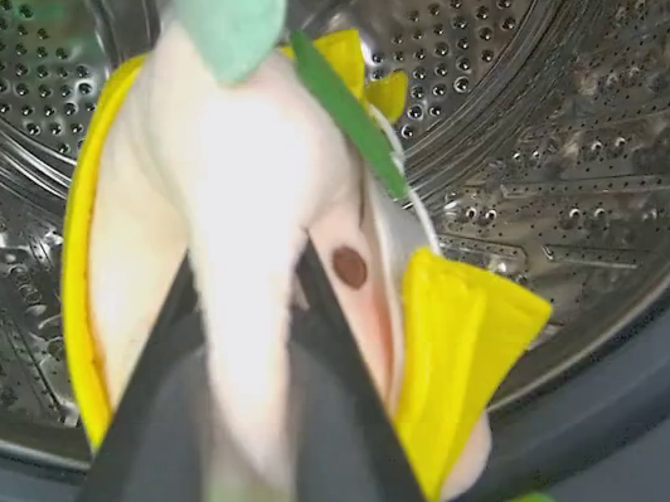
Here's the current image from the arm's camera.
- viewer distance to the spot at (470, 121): 18 inches
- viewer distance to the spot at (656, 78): 14 inches
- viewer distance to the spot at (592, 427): 8 inches
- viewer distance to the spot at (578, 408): 8 inches
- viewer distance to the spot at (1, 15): 16 inches
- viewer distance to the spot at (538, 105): 16 inches
